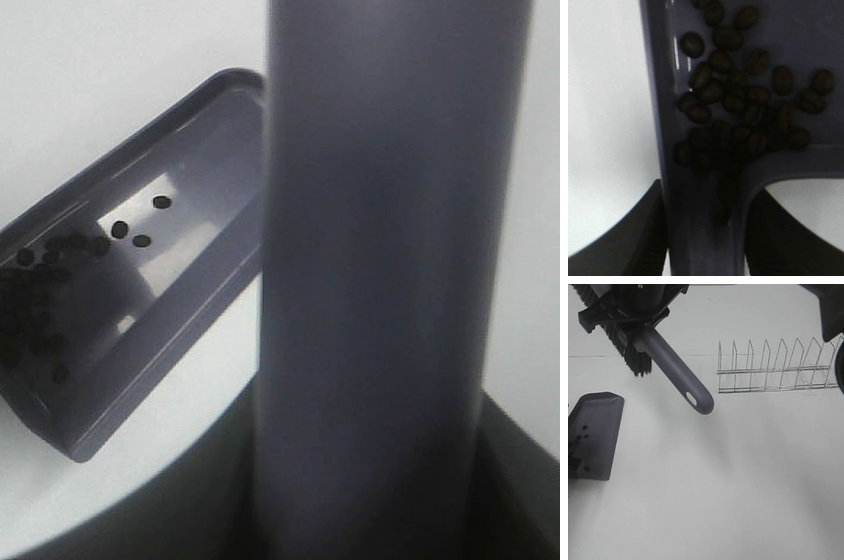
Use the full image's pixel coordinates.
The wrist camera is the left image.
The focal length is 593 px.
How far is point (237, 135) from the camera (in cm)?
34.6
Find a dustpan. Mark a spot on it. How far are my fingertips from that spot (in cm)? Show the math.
Where the fingertips would meet: at (358, 408), depth ≈ 12.0 cm
Dustpan: at (132, 299), depth ≈ 32.5 cm
Forward = object depth - fingertip depth = 32.5 - 12.0 = 20.5 cm
Right of the fingertips ≈ -12.2 cm
Down from the fingertips ≈ -0.7 cm
Straight-line distance = √(forward² + right² + down²) = √(20.5² + (-12.2)² + (-0.7)²) = 23.9 cm
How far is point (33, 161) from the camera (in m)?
0.333
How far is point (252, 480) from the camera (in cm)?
7.8
